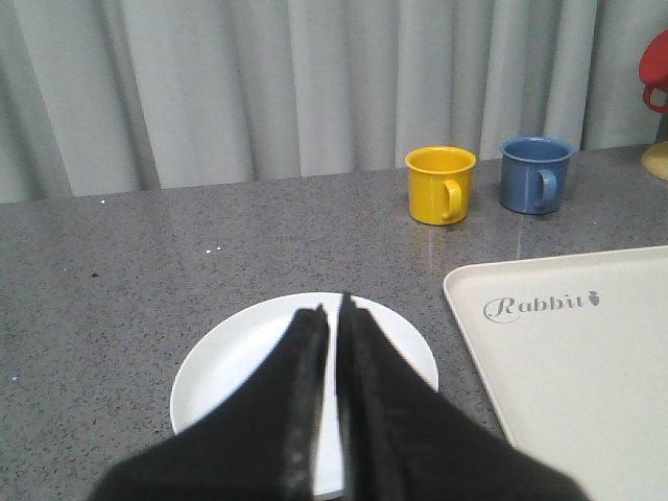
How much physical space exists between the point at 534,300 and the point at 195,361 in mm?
281

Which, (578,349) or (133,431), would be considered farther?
(578,349)

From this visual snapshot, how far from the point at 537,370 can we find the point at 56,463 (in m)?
0.33

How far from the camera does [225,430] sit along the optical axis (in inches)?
2.56

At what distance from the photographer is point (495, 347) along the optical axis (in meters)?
0.39

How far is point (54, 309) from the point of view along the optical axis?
1.574ft

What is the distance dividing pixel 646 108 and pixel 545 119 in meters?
0.14

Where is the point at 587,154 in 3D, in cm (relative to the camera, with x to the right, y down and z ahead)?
(35.1, -10.1, 71.7)

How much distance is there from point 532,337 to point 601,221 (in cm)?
22.4

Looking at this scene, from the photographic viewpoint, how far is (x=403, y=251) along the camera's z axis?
52.7 cm

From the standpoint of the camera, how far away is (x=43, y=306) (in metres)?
0.48

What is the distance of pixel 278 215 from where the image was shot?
2.024ft

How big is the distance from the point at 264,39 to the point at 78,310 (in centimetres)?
39.1

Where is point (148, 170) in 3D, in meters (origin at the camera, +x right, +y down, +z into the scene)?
(-0.263, -0.080, 0.726)

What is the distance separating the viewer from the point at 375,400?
0.07 metres

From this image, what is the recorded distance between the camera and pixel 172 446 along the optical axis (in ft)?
0.20

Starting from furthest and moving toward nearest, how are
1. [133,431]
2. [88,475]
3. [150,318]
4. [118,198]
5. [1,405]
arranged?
[118,198] → [150,318] → [1,405] → [133,431] → [88,475]

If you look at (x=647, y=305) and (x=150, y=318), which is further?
(x=150, y=318)

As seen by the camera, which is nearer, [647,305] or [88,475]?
[88,475]

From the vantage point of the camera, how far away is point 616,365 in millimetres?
366

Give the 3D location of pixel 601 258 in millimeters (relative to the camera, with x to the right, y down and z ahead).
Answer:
(244, 28, 472)

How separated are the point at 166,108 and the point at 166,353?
36.4 centimetres

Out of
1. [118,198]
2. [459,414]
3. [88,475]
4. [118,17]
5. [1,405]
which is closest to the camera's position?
[459,414]
